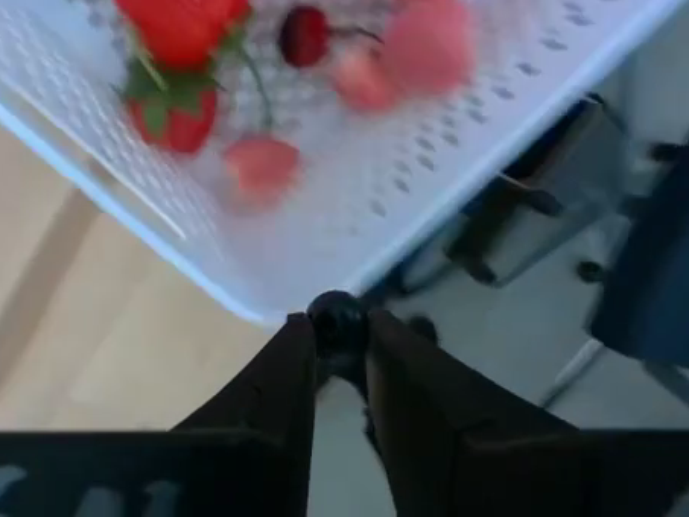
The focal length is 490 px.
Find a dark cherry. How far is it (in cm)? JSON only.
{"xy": [303, 34], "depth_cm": 18.5}
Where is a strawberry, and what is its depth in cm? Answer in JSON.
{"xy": [181, 14], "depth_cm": 15.8}
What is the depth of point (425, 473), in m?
0.07
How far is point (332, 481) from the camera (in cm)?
29.7
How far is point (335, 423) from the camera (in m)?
0.28
